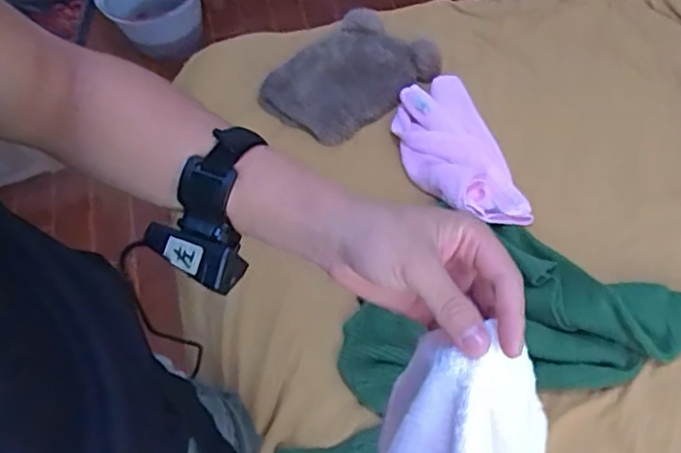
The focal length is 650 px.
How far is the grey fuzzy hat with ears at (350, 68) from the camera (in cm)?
121.6
